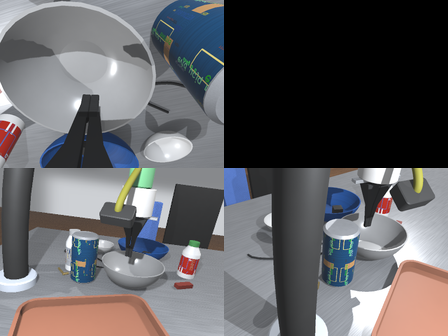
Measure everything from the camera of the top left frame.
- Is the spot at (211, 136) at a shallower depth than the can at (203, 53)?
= no
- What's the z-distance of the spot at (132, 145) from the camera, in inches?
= 13
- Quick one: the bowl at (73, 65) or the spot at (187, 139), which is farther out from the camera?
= spot at (187, 139)
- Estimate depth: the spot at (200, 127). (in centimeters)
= 30
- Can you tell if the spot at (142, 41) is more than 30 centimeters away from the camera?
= no
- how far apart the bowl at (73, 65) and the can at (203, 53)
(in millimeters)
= 154
